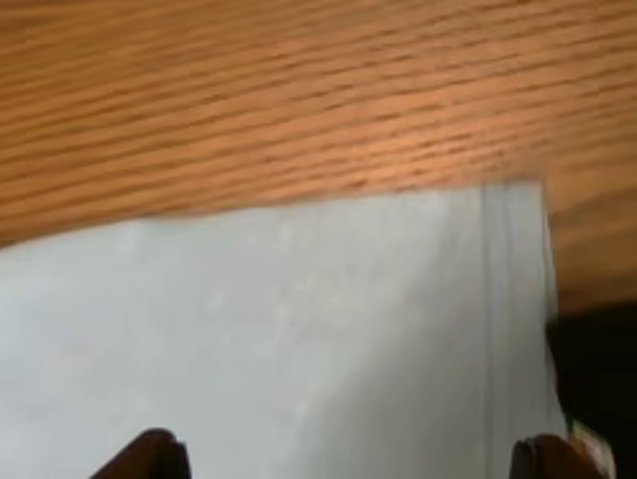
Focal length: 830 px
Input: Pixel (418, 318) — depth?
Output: Roughly 22.1 cm from the viewpoint.
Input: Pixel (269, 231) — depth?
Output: Roughly 22.8 cm from the viewpoint.
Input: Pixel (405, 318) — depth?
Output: Roughly 22.1 cm from the viewpoint.
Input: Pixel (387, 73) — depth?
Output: Roughly 22.4 cm from the viewpoint.
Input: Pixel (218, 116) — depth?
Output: Roughly 23.2 cm from the viewpoint.
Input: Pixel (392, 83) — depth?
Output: Roughly 22.4 cm from the viewpoint.
